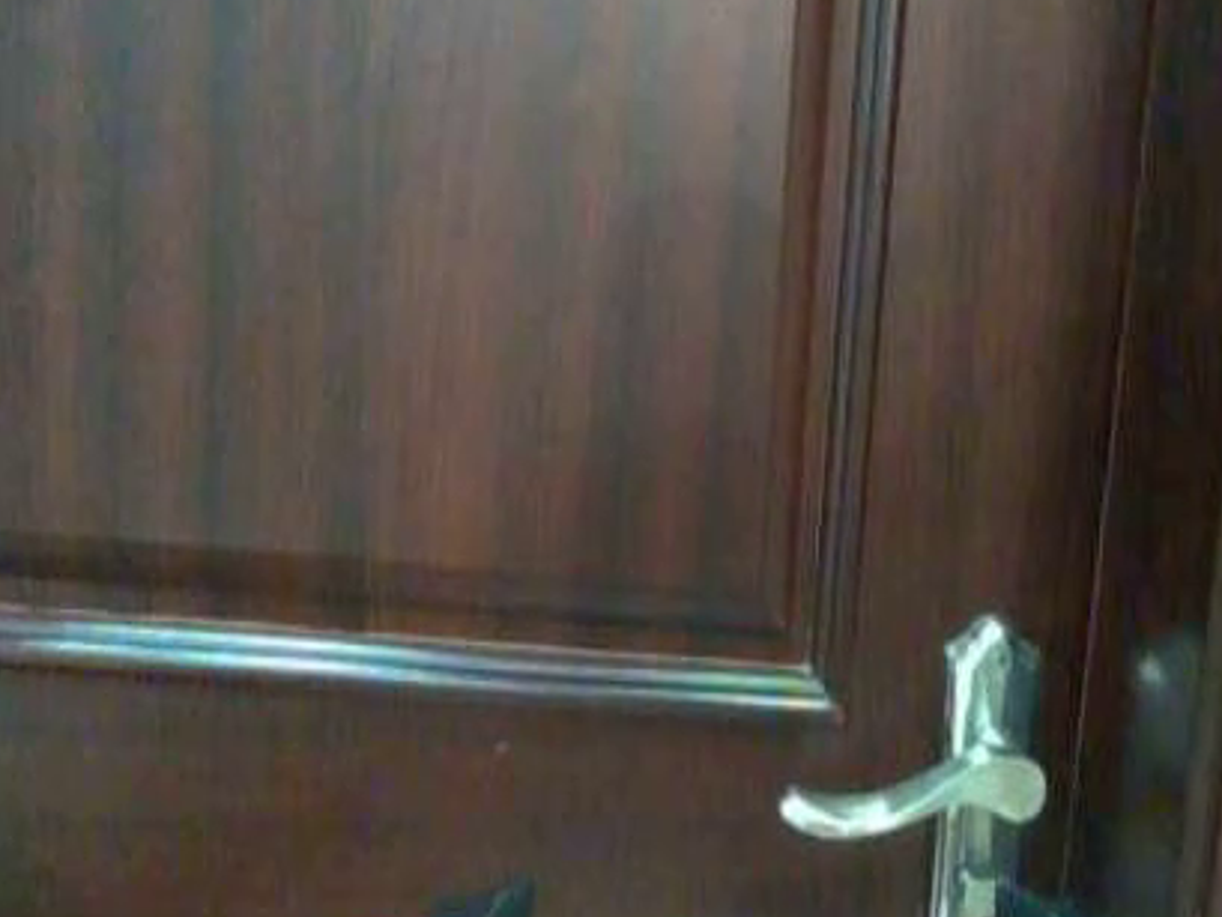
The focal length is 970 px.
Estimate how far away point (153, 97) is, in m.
0.405
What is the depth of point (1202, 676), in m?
0.366
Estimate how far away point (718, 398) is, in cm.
43.0
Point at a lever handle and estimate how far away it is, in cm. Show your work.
Location: (993, 781)
Opposite edges: (780, 804), (1045, 781)
Span in the image = √((1045 − 780)² + (804 − 781)²) = 266 px
Real span ≈ 11.3 cm
Depth = focal length × real span ÷ span in the image = 970 × 11.3 ÷ 266 = 41.2 cm
